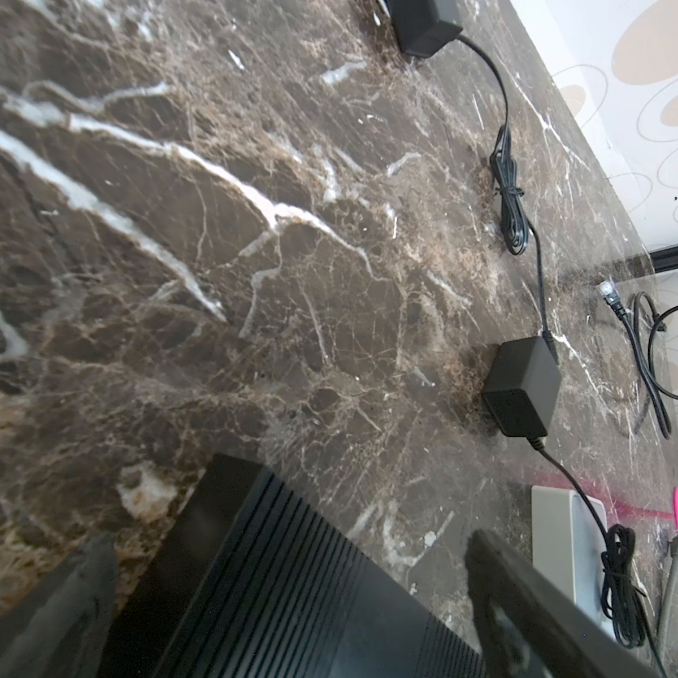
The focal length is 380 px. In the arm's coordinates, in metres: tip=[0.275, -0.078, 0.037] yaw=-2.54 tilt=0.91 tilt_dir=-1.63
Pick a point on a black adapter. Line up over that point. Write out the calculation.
Black adapter: at (436, 29)
Going straight down, the gripper lands at: (267, 550)
Error right in the image ≈ 0.115 m
Error up in the image ≈ 0.238 m
Image right, in the arm's axes = (cos(yaw), sin(yaw)) = (cos(-2.54), sin(-2.54)) = (-0.824, -0.566)
Image up, in the arm's axes = (-sin(yaw), cos(yaw)) = (0.566, -0.824)
Move = error right * image right + error up * image up = 0.115 * (-0.824, -0.566) + 0.238 * (0.566, -0.824) = (0.040, -0.261) m
Target = tip + move = (0.275, -0.078) + (0.040, -0.261) = (0.315, -0.339) m
Distance to move = sqrt(0.040^2 + (-0.261)^2) = 0.264 m
Lined up before moving (within 0.02 m)? 0.264 >= 0.02, so no
